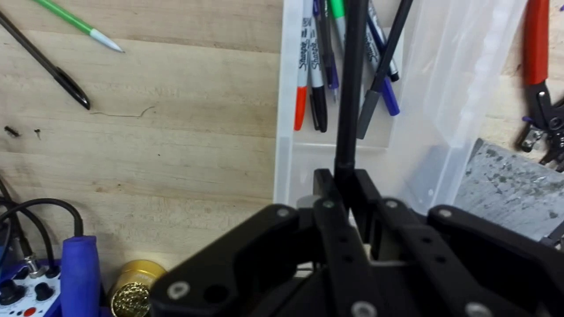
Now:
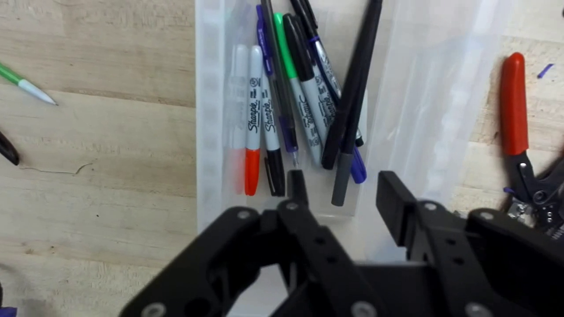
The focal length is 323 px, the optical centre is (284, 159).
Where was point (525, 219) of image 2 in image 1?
[540, 145]
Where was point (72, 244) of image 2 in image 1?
[136, 182]
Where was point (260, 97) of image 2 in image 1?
[309, 37]
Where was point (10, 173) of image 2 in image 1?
[81, 118]
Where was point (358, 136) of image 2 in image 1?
[393, 72]
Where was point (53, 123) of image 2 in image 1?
[120, 69]
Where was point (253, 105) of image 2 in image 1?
[303, 44]
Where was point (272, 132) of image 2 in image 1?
[317, 70]
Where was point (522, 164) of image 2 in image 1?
[541, 93]
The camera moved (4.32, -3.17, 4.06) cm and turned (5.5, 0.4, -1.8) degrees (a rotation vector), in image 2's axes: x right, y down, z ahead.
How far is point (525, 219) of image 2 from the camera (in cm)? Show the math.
In image 1: (540, 145)
Lens distortion: small
Corrected for the turn = (540, 145) rotated by (-5.5, -0.4, 1.8) degrees = (537, 184)
Disparity in y = 184 − 219 = -35 px
Pixels from centre = 184 − 159 = 25 px
Depth = (focal length × move down − pixels from centre × move ahead) / disparity = (323 × (-3.17) − 25 × 4.06) / (-35) = (-1023.91 − 101.5) / (-35) = -1125.41 / (-35) = 32.2 cm
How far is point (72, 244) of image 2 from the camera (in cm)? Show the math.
In image 1: (136, 182)
Lens distortion: small
Corrected for the turn = (136, 182) rotated by (-5.5, -0.4, 1.8) degrees = (130, 209)
Disparity in x = 130 − 72 = 58 px
Pixels from centre = 130 − 284 = -154 px
Depth = (focal length × move right − pixels from centre × move ahead) / disparity = (323 × 4.32 − (-154) × 4.06) / 58 = (1395.36 − (-625.24)) / 58 = 2020.6 / 58 = 34.8 cm
